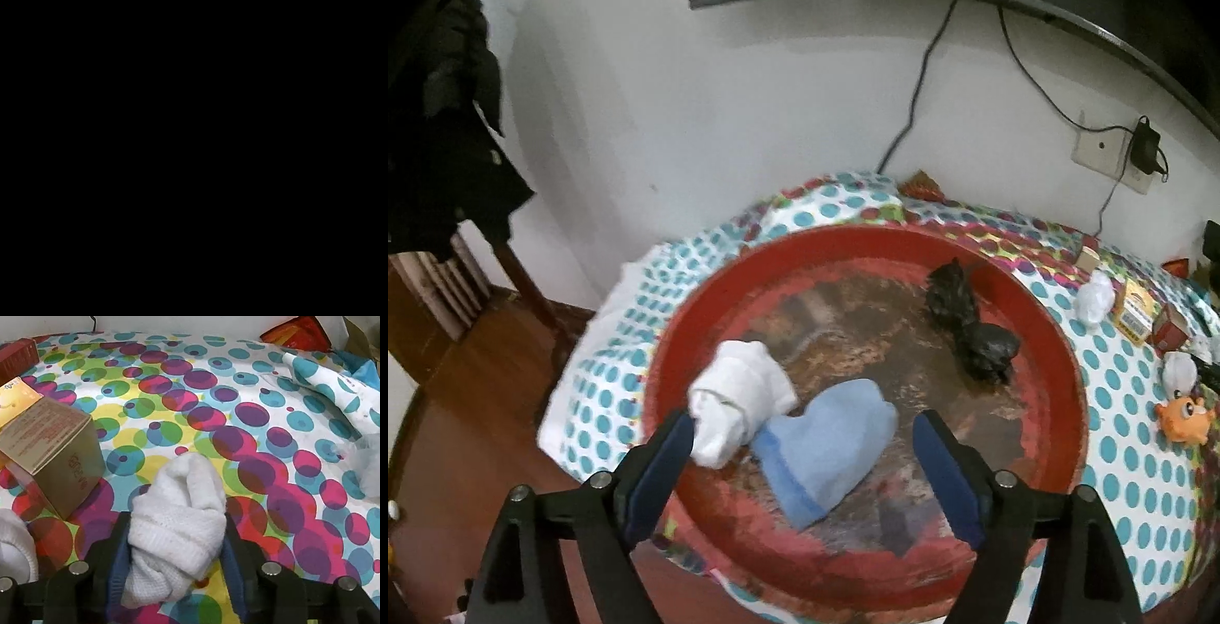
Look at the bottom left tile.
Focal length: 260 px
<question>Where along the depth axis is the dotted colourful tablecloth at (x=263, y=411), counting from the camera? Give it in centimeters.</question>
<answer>19.9 centimeters</answer>
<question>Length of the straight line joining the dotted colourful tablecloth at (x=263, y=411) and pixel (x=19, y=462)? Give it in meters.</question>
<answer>0.175 meters</answer>
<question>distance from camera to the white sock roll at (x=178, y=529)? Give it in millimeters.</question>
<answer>97 millimeters</answer>
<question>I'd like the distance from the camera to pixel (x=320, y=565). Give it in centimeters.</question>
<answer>12.5 centimeters</answer>
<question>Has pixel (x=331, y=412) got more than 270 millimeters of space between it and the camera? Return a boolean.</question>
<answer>false</answer>
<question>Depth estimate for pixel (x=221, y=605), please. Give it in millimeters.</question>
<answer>112 millimeters</answer>
